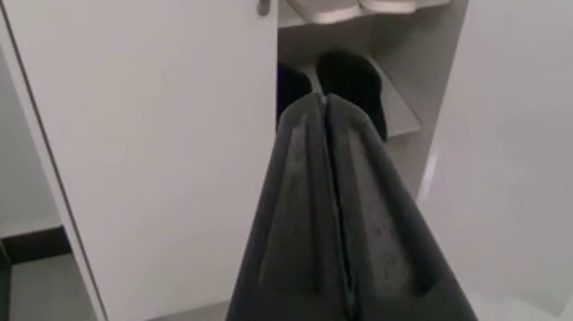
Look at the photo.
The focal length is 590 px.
Subtracting the depth of the point at <164, 118> from that of the point at <486, 276> gives 26.7 cm.
Subtracting the depth of the point at <129, 44> from that of the black slippers at <354, 84> gives 33.2 cm.
Subtracting the depth of the point at <118, 33> from that of the point at <153, 167> gives 12.9 cm.
Subtracting the depth of the point at <87, 189> from that of the point at <512, 171> gives 10.3 cm.
The straight-line distance between the black slippers at <354, 84> and the point at <486, 276> is 35.4 cm.
